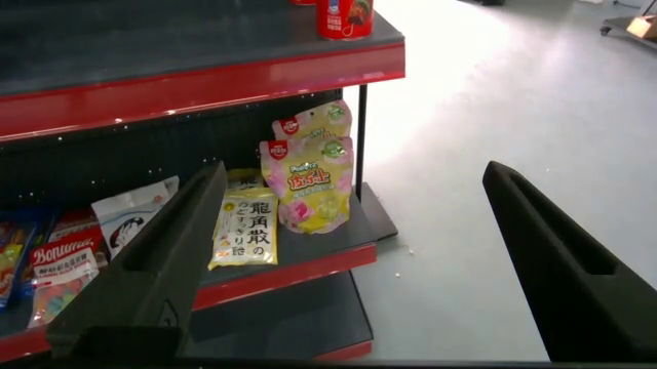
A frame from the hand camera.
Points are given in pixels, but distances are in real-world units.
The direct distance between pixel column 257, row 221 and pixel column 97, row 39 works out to sixteen inches.
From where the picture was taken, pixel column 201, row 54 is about fourteen inches away.
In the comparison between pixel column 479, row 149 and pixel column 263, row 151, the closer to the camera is pixel column 263, row 151.
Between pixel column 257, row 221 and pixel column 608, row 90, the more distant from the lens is pixel column 608, row 90.
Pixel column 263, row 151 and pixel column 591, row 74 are one hundred inches apart.
